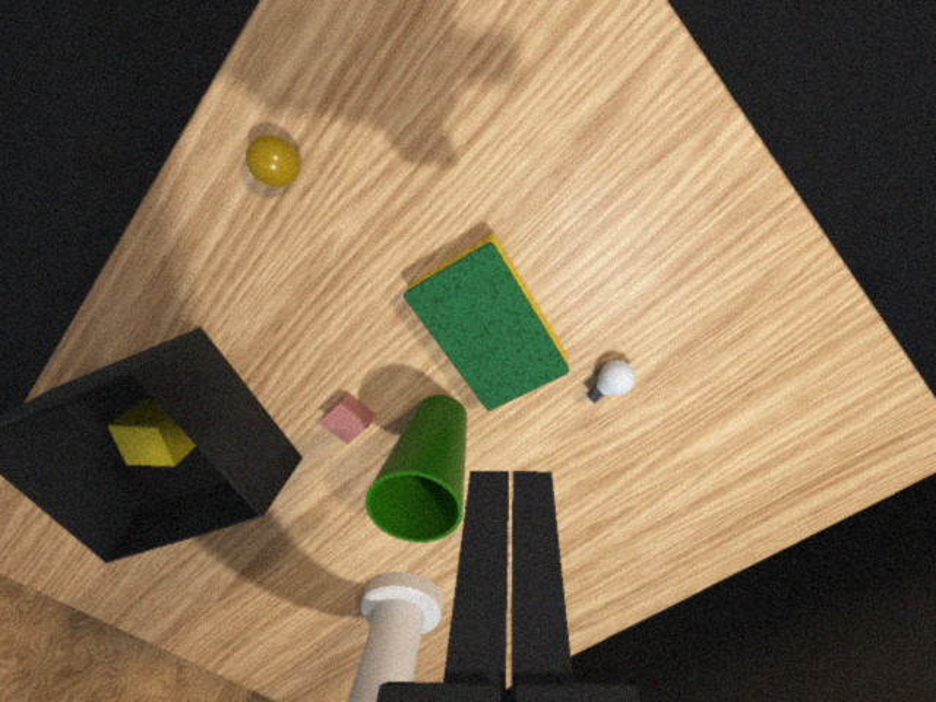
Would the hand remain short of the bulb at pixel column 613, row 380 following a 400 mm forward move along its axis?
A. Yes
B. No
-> B. No
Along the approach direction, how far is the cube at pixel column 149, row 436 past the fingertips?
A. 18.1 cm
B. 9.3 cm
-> A. 18.1 cm
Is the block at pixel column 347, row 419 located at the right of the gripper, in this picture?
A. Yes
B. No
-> B. No
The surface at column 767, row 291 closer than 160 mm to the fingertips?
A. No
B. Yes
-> A. No
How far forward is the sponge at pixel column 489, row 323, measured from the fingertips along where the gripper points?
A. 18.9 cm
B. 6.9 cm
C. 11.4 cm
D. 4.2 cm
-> A. 18.9 cm
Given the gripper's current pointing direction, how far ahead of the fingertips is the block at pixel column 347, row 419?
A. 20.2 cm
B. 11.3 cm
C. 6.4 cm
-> A. 20.2 cm
